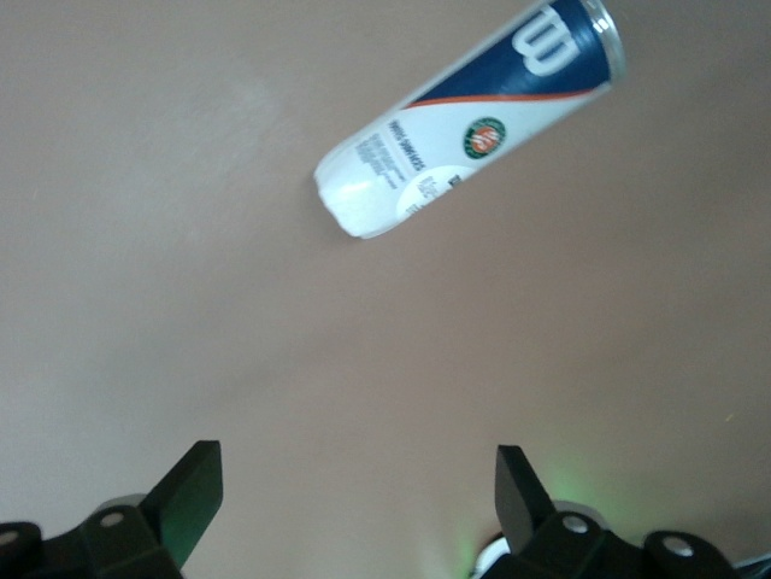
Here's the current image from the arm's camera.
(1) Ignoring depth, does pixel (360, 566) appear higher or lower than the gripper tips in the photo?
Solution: Pixel (360, 566) is lower in the photo.
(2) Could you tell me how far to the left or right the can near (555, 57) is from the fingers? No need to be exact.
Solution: 4 in right, approximately.
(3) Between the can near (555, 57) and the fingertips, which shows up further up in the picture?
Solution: The can near (555, 57) is further up in the picture.
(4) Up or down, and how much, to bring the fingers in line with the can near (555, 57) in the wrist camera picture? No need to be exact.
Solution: 8 in up in the wrist view.
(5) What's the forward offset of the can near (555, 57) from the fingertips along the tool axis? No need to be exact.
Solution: That'd be 5 in.
